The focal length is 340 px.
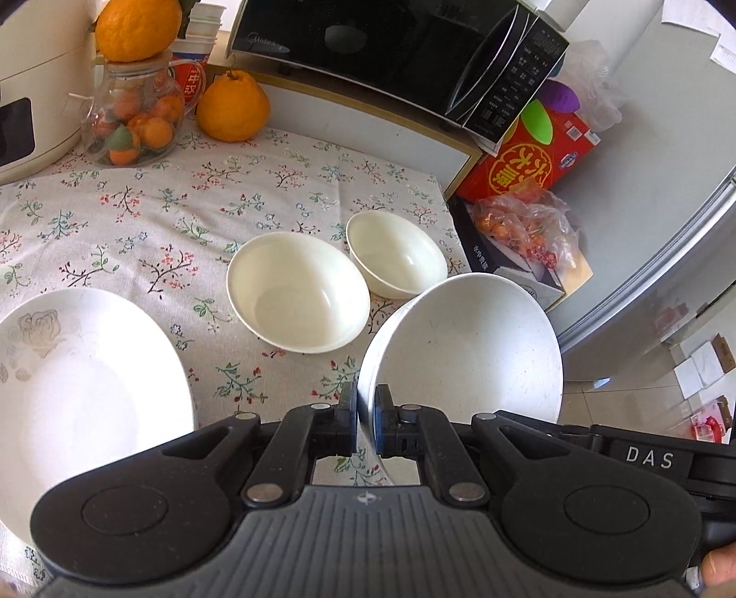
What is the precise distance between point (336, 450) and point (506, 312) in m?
0.110

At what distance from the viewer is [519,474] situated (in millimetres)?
62

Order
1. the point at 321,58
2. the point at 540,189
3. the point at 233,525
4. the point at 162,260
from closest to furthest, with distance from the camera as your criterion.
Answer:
the point at 233,525, the point at 162,260, the point at 321,58, the point at 540,189

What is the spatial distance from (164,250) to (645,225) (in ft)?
2.850

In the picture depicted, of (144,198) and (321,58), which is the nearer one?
(144,198)

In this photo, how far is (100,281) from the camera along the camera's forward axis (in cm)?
22.3

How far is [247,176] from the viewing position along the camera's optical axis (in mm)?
374

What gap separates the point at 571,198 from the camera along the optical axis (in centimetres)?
75.0

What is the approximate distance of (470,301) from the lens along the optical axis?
162mm

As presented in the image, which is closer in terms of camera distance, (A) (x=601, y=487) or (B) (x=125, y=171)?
(A) (x=601, y=487)

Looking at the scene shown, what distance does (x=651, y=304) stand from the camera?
603mm

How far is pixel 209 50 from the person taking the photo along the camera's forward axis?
0.326m

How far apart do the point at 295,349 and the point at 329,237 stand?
0.176 meters

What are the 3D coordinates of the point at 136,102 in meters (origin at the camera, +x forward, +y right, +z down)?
(0.259, -0.250, -0.230)

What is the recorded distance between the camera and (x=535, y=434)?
0.081 metres

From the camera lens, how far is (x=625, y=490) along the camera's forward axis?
49 millimetres

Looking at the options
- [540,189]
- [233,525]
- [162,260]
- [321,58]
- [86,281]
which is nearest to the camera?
[233,525]

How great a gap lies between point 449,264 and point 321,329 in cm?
21.7

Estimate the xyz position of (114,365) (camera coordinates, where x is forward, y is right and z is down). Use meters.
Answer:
(0.178, -0.163, 0.034)

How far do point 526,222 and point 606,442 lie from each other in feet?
2.199

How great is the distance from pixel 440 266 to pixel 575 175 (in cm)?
68.3

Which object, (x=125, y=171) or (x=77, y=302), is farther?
(x=125, y=171)

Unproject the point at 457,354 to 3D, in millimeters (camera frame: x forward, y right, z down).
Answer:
(174, 48, 22)
